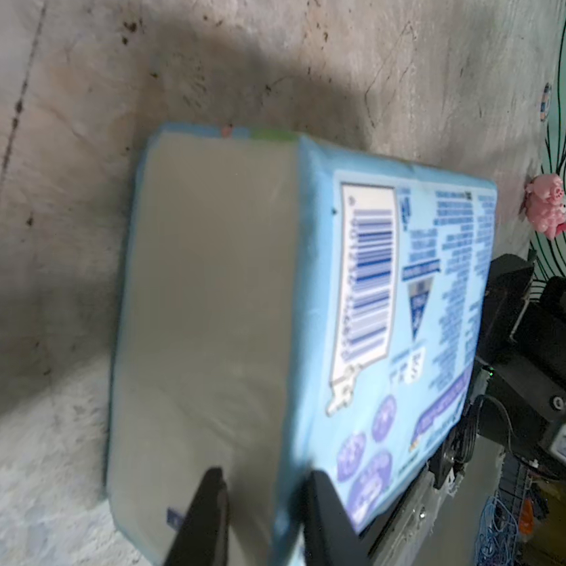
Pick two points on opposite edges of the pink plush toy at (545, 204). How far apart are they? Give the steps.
Real span ~ 7.2 cm
Endpoints: (537, 176), (555, 237)
Span in the image = sqrt((555 - 537)**2 + (237 - 176)**2) = 64 px
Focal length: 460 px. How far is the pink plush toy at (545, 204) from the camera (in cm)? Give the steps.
Depth = focal length * real span / span in the image = 460 * 7.2 / 64 = 51.8 cm
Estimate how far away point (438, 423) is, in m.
0.167
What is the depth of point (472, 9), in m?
0.284
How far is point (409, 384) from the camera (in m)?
0.133
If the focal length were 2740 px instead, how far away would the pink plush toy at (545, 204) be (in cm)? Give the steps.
Depth = focal length * real span / span in the image = 2740 * 7.2 / 64 = 308.2 cm
